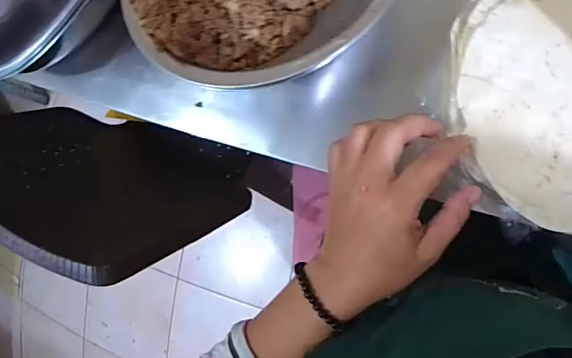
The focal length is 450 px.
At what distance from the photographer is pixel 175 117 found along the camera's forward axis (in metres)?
0.398

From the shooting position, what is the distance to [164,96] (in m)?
0.402

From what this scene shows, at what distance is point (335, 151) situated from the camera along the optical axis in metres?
0.293

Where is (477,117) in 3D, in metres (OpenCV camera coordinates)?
(0.127, -0.042, 0.283)

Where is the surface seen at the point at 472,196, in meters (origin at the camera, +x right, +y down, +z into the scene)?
(0.119, 0.012, 0.274)

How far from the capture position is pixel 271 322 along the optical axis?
0.318 m

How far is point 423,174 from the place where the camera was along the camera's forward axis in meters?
0.260

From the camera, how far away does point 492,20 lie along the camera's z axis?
28.2 cm

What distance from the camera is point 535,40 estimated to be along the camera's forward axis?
0.900ft

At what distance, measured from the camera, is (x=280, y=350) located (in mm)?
301

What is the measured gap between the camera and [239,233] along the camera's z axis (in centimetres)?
110.7
